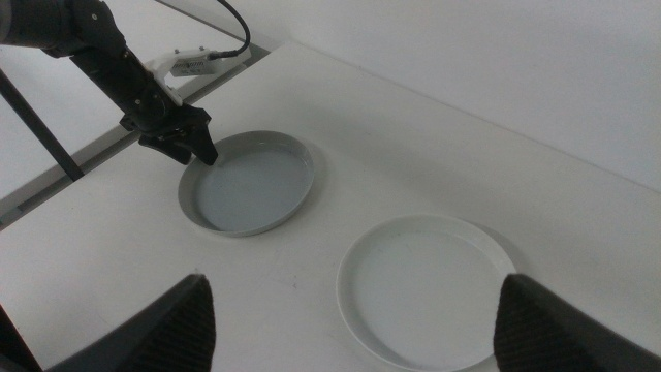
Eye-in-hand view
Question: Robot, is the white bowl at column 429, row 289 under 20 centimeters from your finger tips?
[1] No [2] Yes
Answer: [1]

